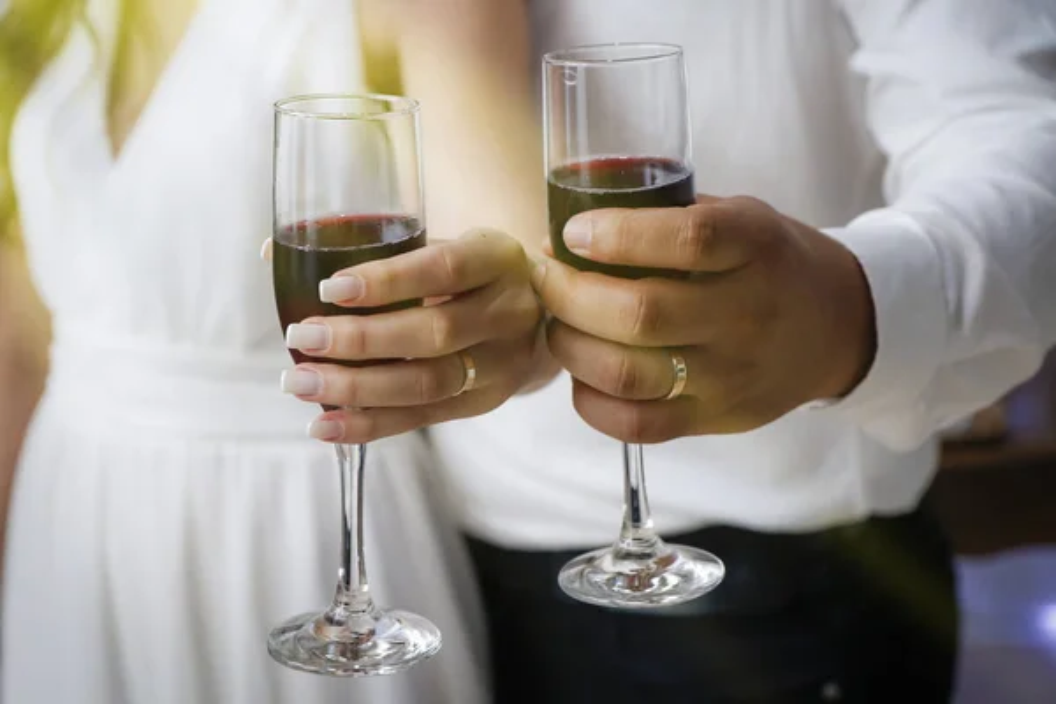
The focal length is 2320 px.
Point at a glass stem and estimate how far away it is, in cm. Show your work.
Position in the image: (352, 560)
Opposite edges: (349, 638), (352, 446)
Size in the image = sqrt((352 - 349)^2 + (638 - 446)^2) = 192 px
True size: about 7.5 cm
Depth = focal length * true size / size in the image = 2320 * 7.5 / 192 = 90.6 cm
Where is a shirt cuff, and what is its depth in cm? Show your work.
Position in the image: (896, 326)
Opposite edges: (896, 212), (896, 447)
Size in the image = 447 - 212 = 235 px
True size: about 10.0 cm
Depth = focal length * true size / size in the image = 2320 * 10.0 / 235 = 98.7 cm
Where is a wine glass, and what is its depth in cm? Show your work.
Position in the image: (315, 243)
Opposite edges: (342, 95), (352, 671)
Size in the image = sqrt((352 - 342)^2 + (671 - 95)^2) = 576 px
True size: about 21.2 cm
Depth = focal length * true size / size in the image = 2320 * 21.2 / 576 = 85.4 cm
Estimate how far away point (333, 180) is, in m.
0.845
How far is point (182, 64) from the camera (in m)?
1.100
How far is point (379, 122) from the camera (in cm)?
84.7
